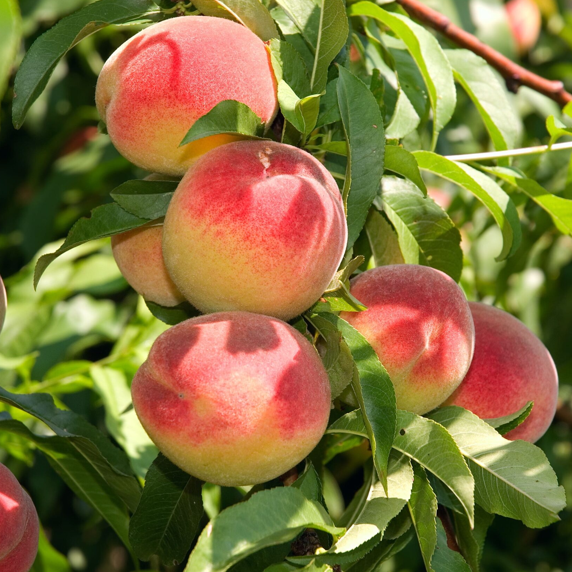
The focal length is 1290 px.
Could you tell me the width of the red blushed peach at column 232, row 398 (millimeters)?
70 millimeters.
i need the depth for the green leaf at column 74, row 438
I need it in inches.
21.0 inches.
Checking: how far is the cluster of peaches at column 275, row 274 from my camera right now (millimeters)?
467 millimeters.
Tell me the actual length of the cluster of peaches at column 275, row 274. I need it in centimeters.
20.8 centimeters.
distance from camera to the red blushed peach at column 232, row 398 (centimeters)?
45.0 centimeters.
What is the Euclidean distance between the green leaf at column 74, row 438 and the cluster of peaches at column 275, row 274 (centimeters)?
12.5 centimeters.
